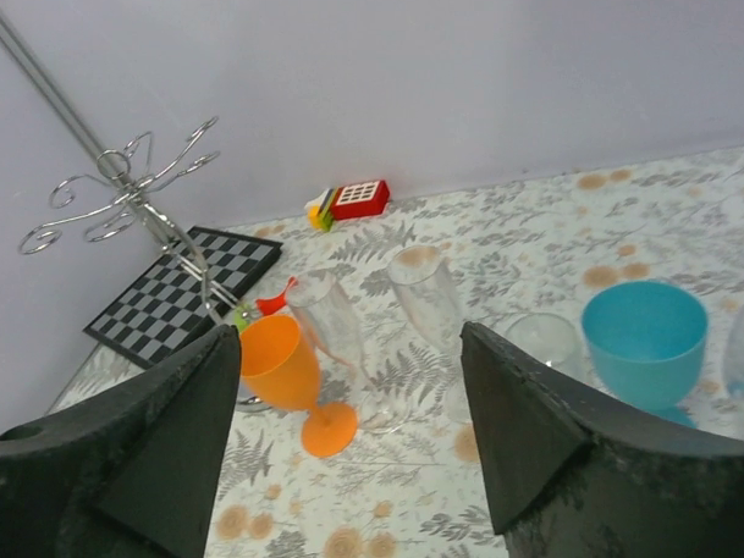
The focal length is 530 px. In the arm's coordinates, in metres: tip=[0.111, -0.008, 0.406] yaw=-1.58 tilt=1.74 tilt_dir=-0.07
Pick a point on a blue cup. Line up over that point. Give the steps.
Blue cup: at (643, 319)
Going straight down, the gripper lands: below the picture
Error right in the picture ≈ 0.141 m
Error up in the picture ≈ 0.196 m
Picture right, in the arm's axes = (cos(yaw), sin(yaw)) = (cos(-1.58), sin(-1.58)) = (-0.009, -1.000)
Picture up, in the arm's axes = (-sin(yaw), cos(yaw)) = (1.000, -0.009)
Move = error right * picture right + error up * picture up = 0.141 * (-0.009, -1.000) + 0.196 * (1.000, -0.009) = (0.195, -0.143) m
New position = tip + move = (0.111, -0.008) + (0.195, -0.143) = (0.306, -0.151) m
Length of the move = sqrt(0.195^2 + (-0.143)^2) = 0.242 m
Lined up already (within 0.02 m)? 0.242 >= 0.02, so no
